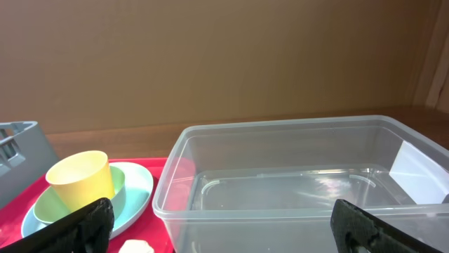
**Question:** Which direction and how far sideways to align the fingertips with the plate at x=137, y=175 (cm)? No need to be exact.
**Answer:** My estimate is 15 cm to the left.

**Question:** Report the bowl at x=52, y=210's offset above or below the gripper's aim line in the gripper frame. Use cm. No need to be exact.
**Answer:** Nudge it 16 cm down.

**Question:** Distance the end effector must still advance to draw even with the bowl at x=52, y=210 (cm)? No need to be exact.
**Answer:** Looks like 16 cm.

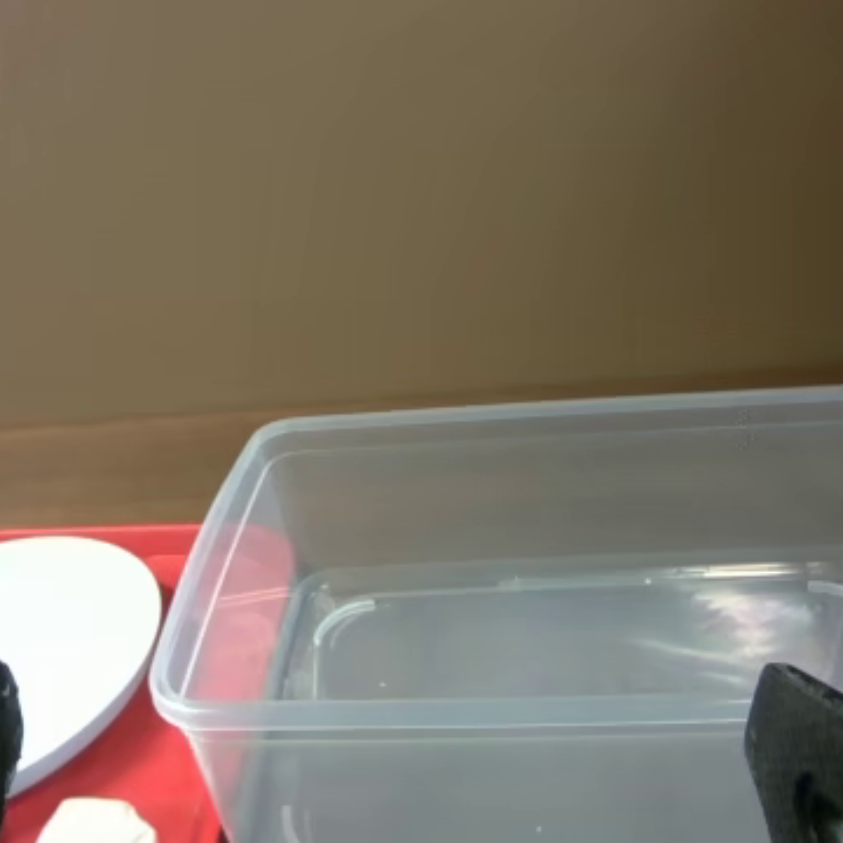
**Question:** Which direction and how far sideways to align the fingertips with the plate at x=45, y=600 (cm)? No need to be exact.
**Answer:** My estimate is 18 cm to the left.

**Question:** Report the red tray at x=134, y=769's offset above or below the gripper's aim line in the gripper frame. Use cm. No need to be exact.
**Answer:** Nudge it 19 cm down.

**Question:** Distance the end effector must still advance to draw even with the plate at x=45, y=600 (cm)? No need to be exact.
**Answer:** Looks like 25 cm.

